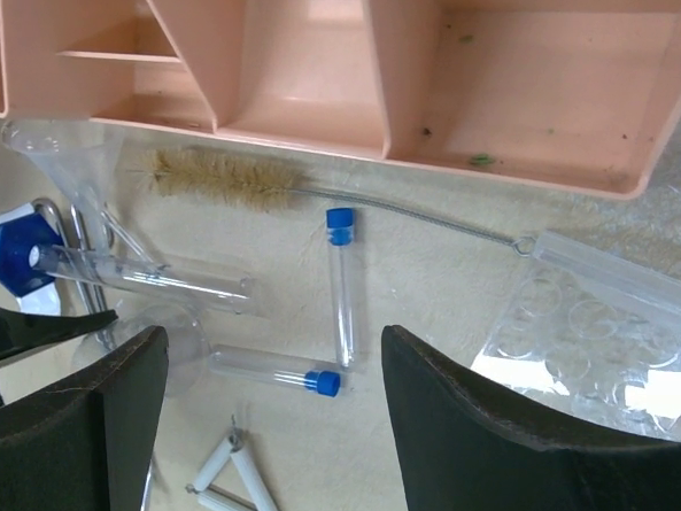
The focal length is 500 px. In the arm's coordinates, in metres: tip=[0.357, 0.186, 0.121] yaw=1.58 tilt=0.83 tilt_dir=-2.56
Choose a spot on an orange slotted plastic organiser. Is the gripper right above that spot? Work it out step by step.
Orange slotted plastic organiser: at (515, 91)
Where the gripper would land: (390, 271)
Offset right in the image ≈ 0.048 m
Offset up in the image ≈ 0.080 m
Image right, in the arm's axes = (cos(yaw), sin(yaw)) = (cos(1.58), sin(1.58)) = (-0.009, 1.000)
Image up, in the arm's axes = (-sin(yaw), cos(yaw)) = (-1.000, -0.009)
Move = offset right * image right + offset up * image up = 0.048 * (-0.009, 1.000) + 0.080 * (-1.000, -0.009) = (-0.080, 0.047) m
Goal = tip + move = (0.357, 0.186) + (-0.080, 0.047) = (0.277, 0.233) m
Length of the move = sqrt((-0.080)^2 + 0.047^2) = 0.093 m
Lined up (within 0.02 m)? 0.093 >= 0.02, so no
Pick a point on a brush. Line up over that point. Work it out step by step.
Brush: at (257, 184)
Where the gripper would land: (390, 271)
Offset right in the image ≈ -0.074 m
Offset up in the image ≈ 0.041 m
Image right, in the arm's axes = (cos(yaw), sin(yaw)) = (cos(1.58), sin(1.58)) = (-0.009, 1.000)
Image up, in the arm's axes = (-sin(yaw), cos(yaw)) = (-1.000, -0.009)
Move = offset right * image right + offset up * image up = -0.074 * (-0.009, 1.000) + 0.041 * (-1.000, -0.009) = (-0.040, -0.074) m
Goal = tip + move = (0.357, 0.186) + (-0.040, -0.074) = (0.317, 0.112) m
Length of the move = sqrt((-0.040)^2 + (-0.074)^2) = 0.084 m
Lined up before the move (within 0.02 m)? 0.084 >= 0.02, so no
